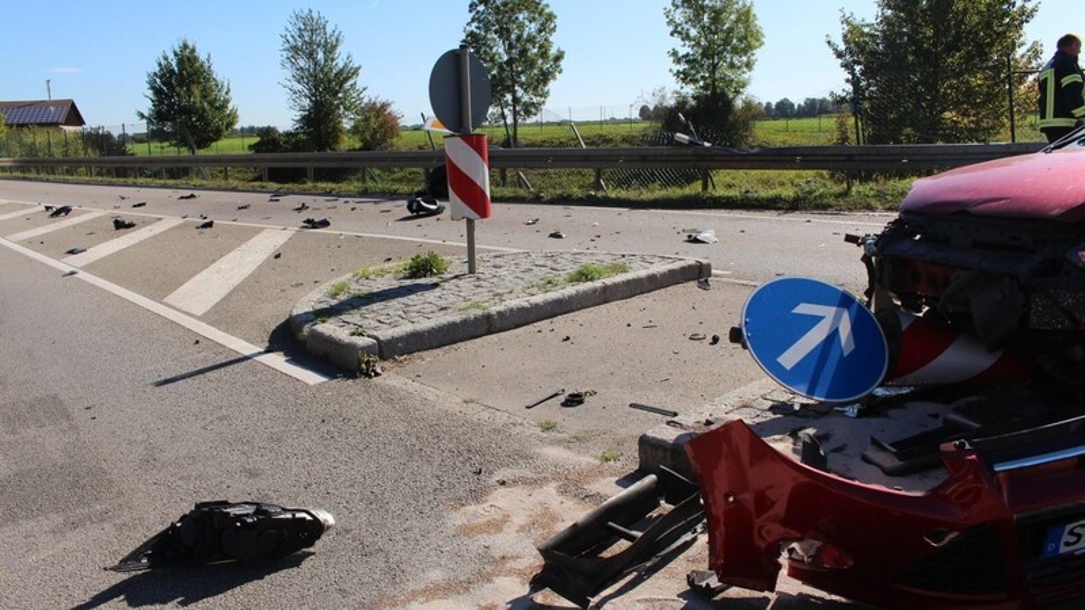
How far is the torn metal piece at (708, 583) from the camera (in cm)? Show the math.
Opposite edges: (691, 571), (718, 595)
Physical size ~ 12.4 cm
Apparent size = sqrt((718 - 691)**2 + (595 - 571)**2) = 36 px
Focal length ~ 880 px
Depth = focal length * physical size / apparent size = 880 * 12.4 / 36 = 303.1 cm
